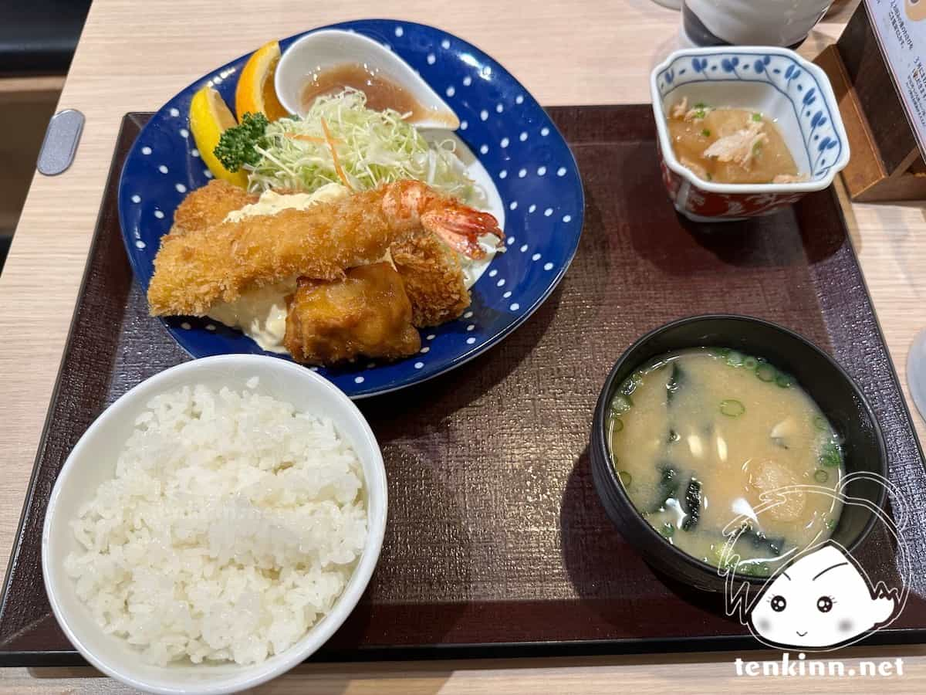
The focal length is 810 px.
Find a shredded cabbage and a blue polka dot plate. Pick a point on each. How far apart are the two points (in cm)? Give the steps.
Shredded cabbage: pixel (353, 149), depth ~ 46.5 cm
Blue polka dot plate: pixel (492, 149), depth ~ 46.4 cm
Offset across the image ~ 8.0 cm
Depth offset = 46.5 - 46.4 = 0.1 cm
Total distance = sqrt(offset across the image**2 + depth offset**2) = sqrt(8.0**2 + 0.1**2) = 8.0 cm
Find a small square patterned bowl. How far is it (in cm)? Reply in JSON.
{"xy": [755, 93], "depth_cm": 45.9}
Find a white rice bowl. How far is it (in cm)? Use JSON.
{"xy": [221, 527], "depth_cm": 30.8}
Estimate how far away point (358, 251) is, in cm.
39.3
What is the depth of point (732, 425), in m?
0.341
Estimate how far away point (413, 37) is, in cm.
48.3
